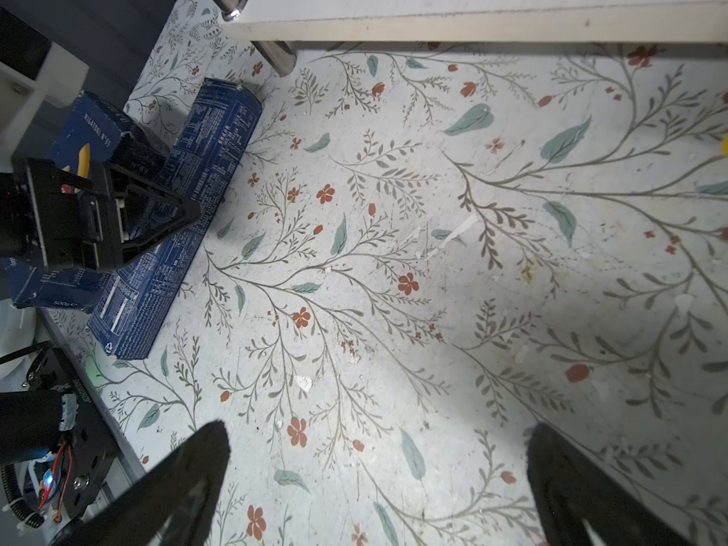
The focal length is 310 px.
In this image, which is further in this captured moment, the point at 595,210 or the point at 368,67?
the point at 368,67

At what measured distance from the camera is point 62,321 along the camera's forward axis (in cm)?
42.2

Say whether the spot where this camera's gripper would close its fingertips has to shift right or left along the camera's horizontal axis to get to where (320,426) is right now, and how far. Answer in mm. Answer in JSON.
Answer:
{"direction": "left", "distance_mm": 35}

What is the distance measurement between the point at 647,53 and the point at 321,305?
0.249m

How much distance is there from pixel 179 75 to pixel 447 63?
0.391m

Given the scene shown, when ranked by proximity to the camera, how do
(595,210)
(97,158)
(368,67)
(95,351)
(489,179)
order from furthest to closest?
(95,351)
(97,158)
(368,67)
(489,179)
(595,210)

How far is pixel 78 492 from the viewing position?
0.296m

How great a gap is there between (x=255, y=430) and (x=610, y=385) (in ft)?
0.748

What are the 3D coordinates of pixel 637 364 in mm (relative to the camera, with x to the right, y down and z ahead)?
(130, 40, 138)

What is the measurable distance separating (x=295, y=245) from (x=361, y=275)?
7.0cm

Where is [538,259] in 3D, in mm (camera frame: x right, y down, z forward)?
(100, -7, 169)

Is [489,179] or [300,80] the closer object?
[489,179]

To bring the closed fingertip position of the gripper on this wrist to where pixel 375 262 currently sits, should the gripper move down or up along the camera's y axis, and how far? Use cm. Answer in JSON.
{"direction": "up", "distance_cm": 5.6}

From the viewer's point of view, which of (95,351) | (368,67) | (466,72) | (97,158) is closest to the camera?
(466,72)

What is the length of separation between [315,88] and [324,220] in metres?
0.132

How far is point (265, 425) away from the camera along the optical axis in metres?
0.231

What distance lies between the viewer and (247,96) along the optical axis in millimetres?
302

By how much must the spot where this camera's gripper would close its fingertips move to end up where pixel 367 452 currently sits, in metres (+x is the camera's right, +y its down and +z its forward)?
(-0.003, 0.054, 0.095)

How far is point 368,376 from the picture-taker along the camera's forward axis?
0.202 metres

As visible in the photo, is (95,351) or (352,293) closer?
(352,293)

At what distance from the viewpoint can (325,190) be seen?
25.6cm

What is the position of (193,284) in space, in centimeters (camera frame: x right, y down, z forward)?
(-16.6, 1.0, 30.9)

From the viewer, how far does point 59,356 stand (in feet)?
1.278

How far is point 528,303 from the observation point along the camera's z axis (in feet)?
0.545

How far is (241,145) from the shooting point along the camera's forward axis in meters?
0.316

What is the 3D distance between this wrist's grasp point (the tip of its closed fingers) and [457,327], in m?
0.101

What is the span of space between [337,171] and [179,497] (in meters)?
0.221
